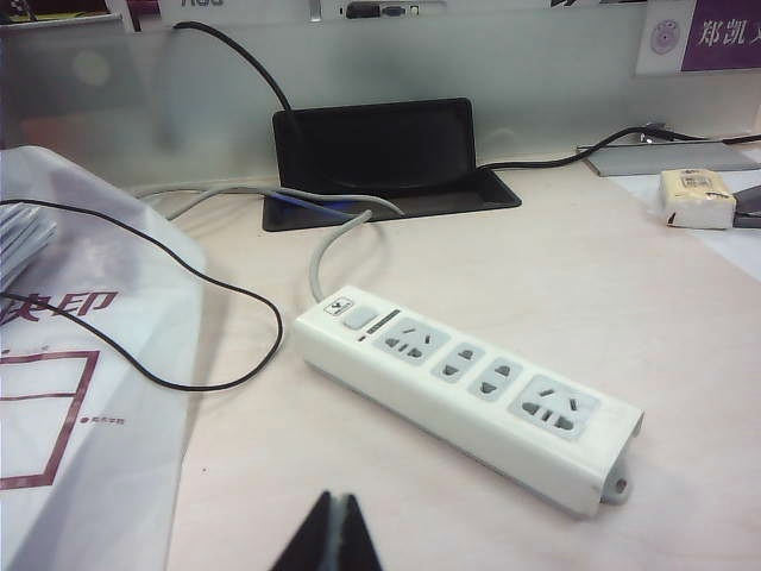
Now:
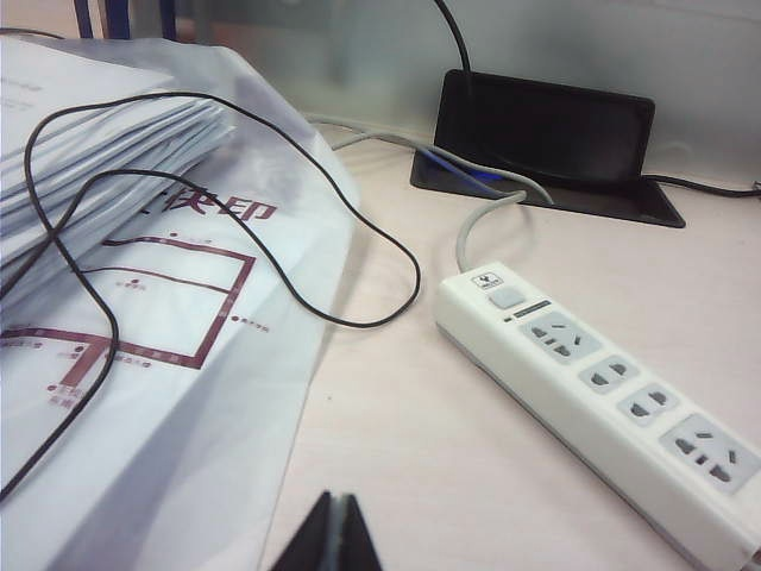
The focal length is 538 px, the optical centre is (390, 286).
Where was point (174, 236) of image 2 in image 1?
[6, 353]
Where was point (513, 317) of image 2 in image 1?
[366, 334]
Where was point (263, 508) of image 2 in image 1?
out of view
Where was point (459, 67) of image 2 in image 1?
[281, 108]
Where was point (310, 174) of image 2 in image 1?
[148, 249]
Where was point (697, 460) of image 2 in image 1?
[543, 418]
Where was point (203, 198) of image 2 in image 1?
[34, 305]
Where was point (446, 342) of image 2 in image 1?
[317, 375]
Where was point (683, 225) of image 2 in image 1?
[519, 203]
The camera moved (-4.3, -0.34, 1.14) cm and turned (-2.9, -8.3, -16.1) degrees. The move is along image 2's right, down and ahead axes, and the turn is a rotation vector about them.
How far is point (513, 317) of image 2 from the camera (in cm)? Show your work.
Same point in image 1: (366, 334)
Lens distortion: small
With the camera's turn undone = (366, 334) rotated by (2.9, 8.3, 16.1) degrees = (434, 309)
Parallax in x = 434 - 513 = -79 px
Pixels from centre = 434 - 390 = 44 px
Depth = (focal length · move right - pixels from centre · move ahead) / parallax = (538 · (-4.3) - 44 · 1.14) / (-79) = (-2313.4 - 50.16) / (-79) = -2363.56 / (-79) = 29.9 cm
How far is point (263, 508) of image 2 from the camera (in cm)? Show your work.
Same point in image 1: out of view, so can't triangulate
Depth ≈ 23.0 cm
